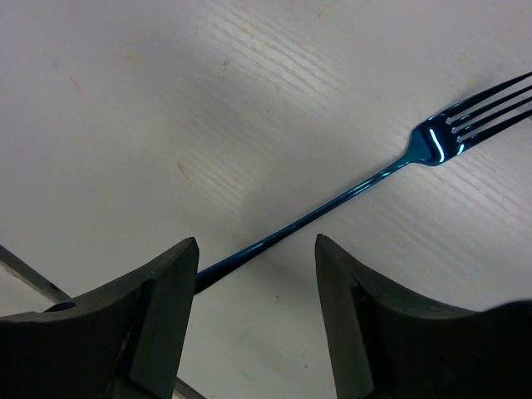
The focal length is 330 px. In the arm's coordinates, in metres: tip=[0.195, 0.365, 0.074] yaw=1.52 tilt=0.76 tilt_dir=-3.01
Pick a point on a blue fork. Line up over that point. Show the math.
Blue fork: at (332, 204)
Where the gripper would land: (271, 225)
Offset right in the picture ≈ 0.034 m
Offset up in the picture ≈ 0.013 m
Picture right, in the arm's axes = (cos(yaw), sin(yaw)) = (cos(1.52), sin(1.52)) = (0.051, 0.999)
Picture up, in the arm's axes = (-sin(yaw), cos(yaw)) = (-0.999, 0.051)
Move = offset right × picture right + offset up × picture up = 0.034 × (0.051, 0.999) + 0.013 × (-0.999, 0.051) = (-0.011, 0.035) m
Goal = tip + move = (0.195, 0.365) + (-0.011, 0.035) = (0.184, 0.400) m
Length of the move = √((-0.011)² + 0.035²) = 0.037 m
Lined up before the move (within 0.02 m)? 0.037 ≥ 0.02, so no
